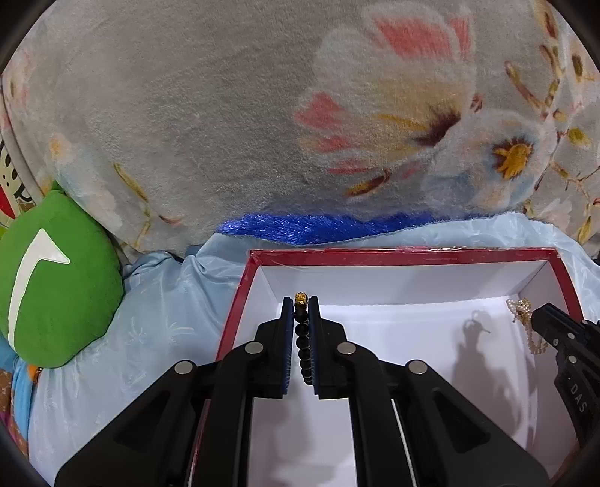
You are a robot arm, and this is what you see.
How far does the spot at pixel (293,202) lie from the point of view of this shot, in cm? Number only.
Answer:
27.6
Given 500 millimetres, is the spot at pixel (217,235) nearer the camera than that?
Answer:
Yes.
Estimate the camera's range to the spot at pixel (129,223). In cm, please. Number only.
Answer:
28.8
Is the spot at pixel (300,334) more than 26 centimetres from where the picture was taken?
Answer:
No.
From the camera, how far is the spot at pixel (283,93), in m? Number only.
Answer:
0.167
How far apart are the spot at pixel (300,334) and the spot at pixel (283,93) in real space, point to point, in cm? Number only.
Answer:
18.3
